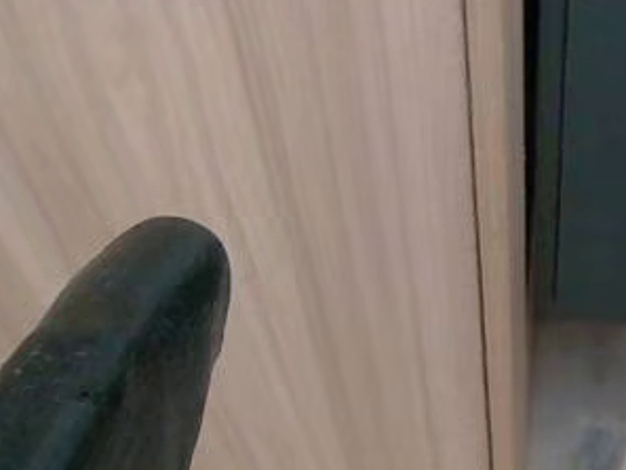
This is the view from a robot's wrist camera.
Q: For this image, is the surface at (321, 334) less than 100 centimetres away from the camera? Write 1 for yes and 0 for no.
A: 1
Q: farther from camera: the surface at (98, 315) than the surface at (251, 226)? Write 1 for yes and 0 for no.
A: 0
Q: I need to know which is nearer the camera, the surface at (203, 100) or the surface at (148, 323).
A: The surface at (148, 323).
Q: How far away does the surface at (26, 437) sit from the point where this was shot?
A: Around 6.5 centimetres.
Q: I want to know how far the surface at (184, 70) is from the camera.
A: Around 43.7 centimetres.
Q: How much distance lies between the surface at (26, 437) and the surface at (203, 100), point to point?
A: Around 39.1 centimetres.
Q: Roughly how far is the surface at (251, 226) from the surface at (98, 315) in the actual scene?
A: Around 42.1 centimetres.
